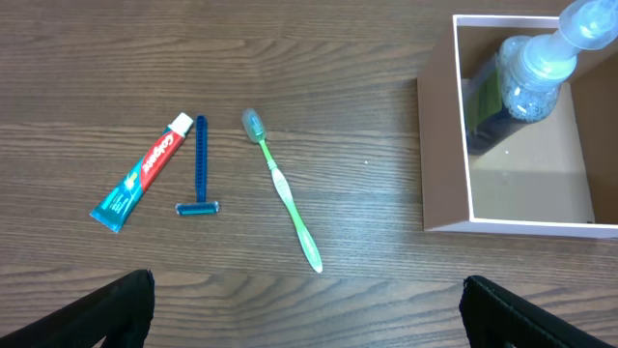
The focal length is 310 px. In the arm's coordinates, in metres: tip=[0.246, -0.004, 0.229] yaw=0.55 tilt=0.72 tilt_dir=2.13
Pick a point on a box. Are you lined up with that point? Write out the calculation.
Box: pixel (537, 188)
Spot straight below the gripper: (308, 268)
Error right in the image ≈ 0.250 m
Error up in the image ≈ 0.087 m
Image right, in the arm's axes = (cos(yaw), sin(yaw)) = (cos(0.55), sin(0.55)) = (0.853, 0.523)
Image up, in the arm's axes = (-sin(yaw), cos(yaw)) = (-0.523, 0.853)
Move = error right * image right + error up * image up = 0.250 * (0.853, 0.523) + 0.087 * (-0.523, 0.853) = (0.168, 0.205) m
Target = tip + move = (0.246, -0.004) + (0.168, 0.205) = (0.414, 0.201) m
Distance to move = sqrt(0.168^2 + 0.205^2) = 0.265 m
Lined up (within 0.02 m)? 0.265 >= 0.02, so no
